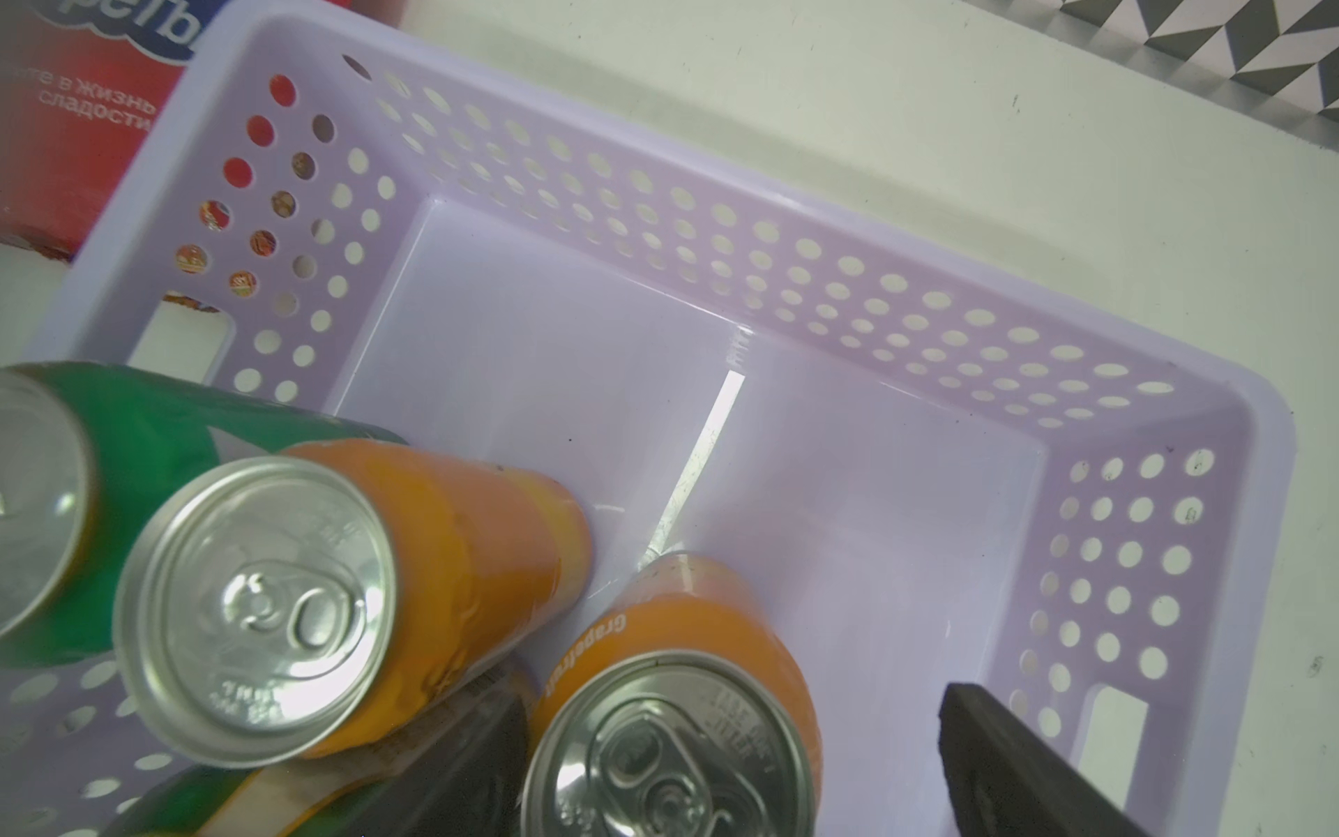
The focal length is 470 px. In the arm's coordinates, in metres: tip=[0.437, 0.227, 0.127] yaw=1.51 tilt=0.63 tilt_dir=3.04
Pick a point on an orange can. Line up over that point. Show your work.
Orange can: at (676, 692)
Going straight down, the gripper lands at: (705, 703)
Gap right in the picture ≈ -0.006 m
Gap up in the picture ≈ 0.003 m
Picture right, in the arm's axes = (cos(yaw), sin(yaw)) = (cos(1.51), sin(1.51)) = (0.061, 0.998)
Picture up, in the arm's axes = (-sin(yaw), cos(yaw)) = (-0.998, 0.061)
Move = gap right × picture right + gap up × picture up = -0.006 × (0.061, 0.998) + 0.003 × (-0.998, 0.061) = (-0.003, -0.006) m
New position = tip + move = (0.437, 0.227) + (-0.003, -0.006) = (0.434, 0.221) m
Distance to move = √((-0.003)² + (-0.006)²) = 0.007 m
Already lined up (within 0.02 m)? 0.007 < 0.02, so yes
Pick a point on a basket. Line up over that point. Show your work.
Basket: at (983, 480)
Going straight down, the gripper lands at: (705, 703)
Gap right in the picture ≈ 0.131 m
Gap up in the picture ≈ 0.053 m
Picture right, in the arm's axes = (cos(yaw), sin(yaw)) = (cos(1.51), sin(1.51)) = (0.061, 0.998)
Picture up, in the arm's axes = (-sin(yaw), cos(yaw)) = (-0.998, 0.061)
Move = gap right × picture right + gap up × picture up = 0.131 × (0.061, 0.998) + 0.053 × (-0.998, 0.061) = (-0.045, 0.134) m
New position = tip + move = (0.437, 0.227) + (-0.045, 0.134) = (0.392, 0.361) m
Distance to move = √((-0.045)² + 0.134²) = 0.141 m
Already lined up (within 0.02 m)? 0.141 ≥ 0.02, so no
